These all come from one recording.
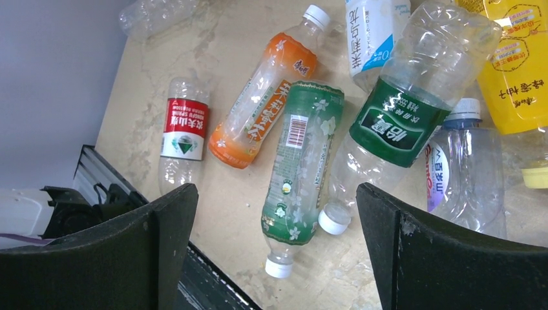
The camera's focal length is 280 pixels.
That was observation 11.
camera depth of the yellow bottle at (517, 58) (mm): 201
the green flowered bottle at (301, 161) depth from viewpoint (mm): 292
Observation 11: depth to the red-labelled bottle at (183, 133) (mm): 417
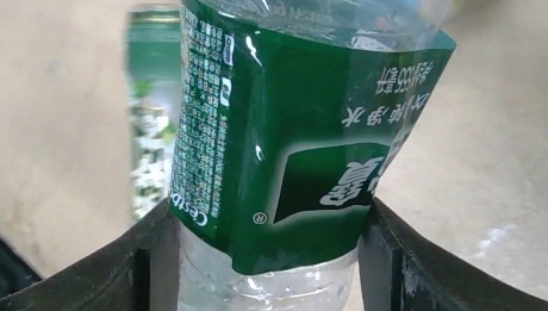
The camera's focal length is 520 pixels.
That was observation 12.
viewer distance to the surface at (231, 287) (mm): 123
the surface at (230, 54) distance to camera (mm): 94
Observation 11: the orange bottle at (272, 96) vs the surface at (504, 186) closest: surface at (504, 186)
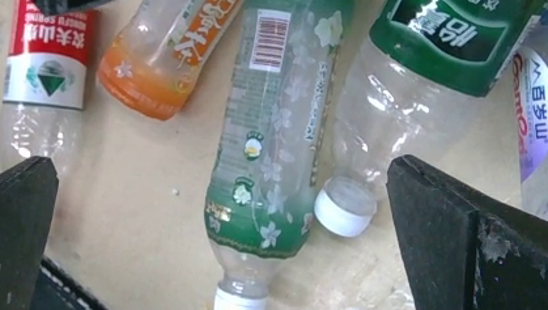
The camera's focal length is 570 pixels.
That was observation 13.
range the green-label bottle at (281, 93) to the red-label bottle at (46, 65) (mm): 212
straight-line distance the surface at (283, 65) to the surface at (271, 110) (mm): 25
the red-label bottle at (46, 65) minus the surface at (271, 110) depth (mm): 107
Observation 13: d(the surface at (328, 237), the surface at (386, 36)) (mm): 143
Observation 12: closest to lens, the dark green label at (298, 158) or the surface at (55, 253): dark green label at (298, 158)
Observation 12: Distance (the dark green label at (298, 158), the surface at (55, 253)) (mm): 387
